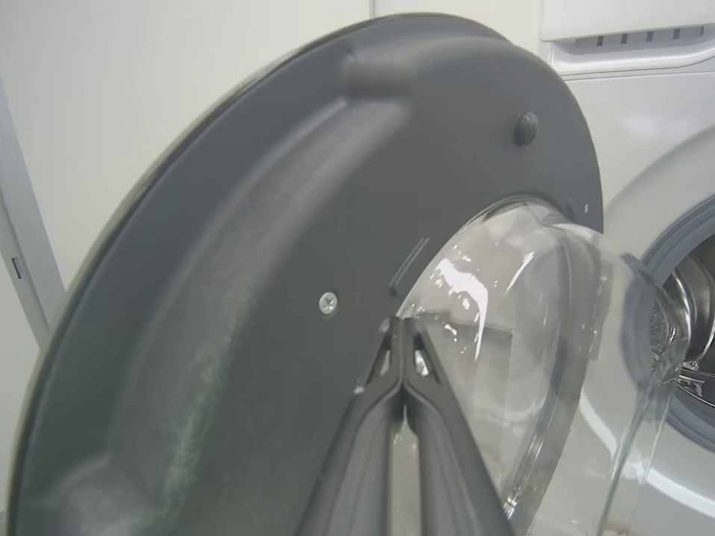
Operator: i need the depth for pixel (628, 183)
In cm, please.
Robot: approximately 34.2 cm
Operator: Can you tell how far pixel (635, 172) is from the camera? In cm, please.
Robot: approximately 33.4 cm
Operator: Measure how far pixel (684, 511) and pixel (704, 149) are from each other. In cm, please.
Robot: approximately 40.8 cm
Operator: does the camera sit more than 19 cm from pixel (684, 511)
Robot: yes
